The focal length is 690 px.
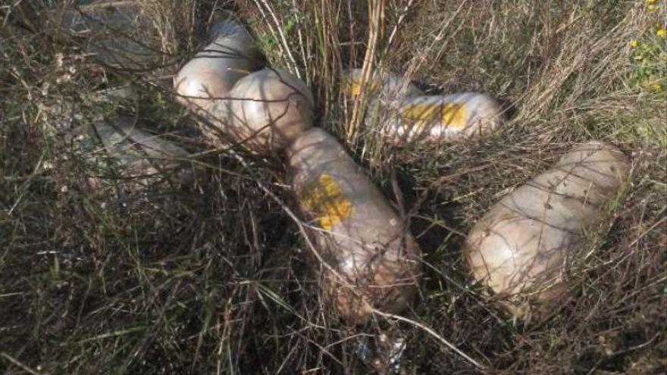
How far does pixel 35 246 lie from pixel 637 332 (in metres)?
2.07

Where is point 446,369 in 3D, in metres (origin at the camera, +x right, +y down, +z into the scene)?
(0.38, 0.61, 2.32)

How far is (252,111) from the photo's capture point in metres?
2.93

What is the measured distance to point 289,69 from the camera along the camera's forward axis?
3.47 m

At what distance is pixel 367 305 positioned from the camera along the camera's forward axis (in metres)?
2.32

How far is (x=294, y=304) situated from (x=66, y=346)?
78 centimetres

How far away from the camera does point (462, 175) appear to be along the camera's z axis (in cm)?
304

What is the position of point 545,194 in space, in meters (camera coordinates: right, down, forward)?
(0.83, 0.03, 2.69)

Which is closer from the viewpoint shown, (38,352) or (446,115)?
(38,352)

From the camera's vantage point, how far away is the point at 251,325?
2.40m

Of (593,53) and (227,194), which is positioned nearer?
(227,194)

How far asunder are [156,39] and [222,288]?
2.07 metres

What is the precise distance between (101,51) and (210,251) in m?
1.34

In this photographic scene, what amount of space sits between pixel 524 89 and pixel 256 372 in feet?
6.82

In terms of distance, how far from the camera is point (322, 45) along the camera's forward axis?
10.4 feet

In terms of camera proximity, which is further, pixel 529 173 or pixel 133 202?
pixel 529 173

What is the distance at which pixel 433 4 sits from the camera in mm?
3938

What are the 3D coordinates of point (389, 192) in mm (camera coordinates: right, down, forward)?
(237, 22, 2896)

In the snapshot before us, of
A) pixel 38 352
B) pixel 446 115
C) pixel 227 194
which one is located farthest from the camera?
pixel 446 115

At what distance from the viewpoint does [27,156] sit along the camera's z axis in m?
2.56

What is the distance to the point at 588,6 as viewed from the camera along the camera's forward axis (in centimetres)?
350

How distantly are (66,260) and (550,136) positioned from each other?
211 cm

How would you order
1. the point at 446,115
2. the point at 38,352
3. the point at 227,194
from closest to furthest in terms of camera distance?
the point at 38,352 < the point at 227,194 < the point at 446,115
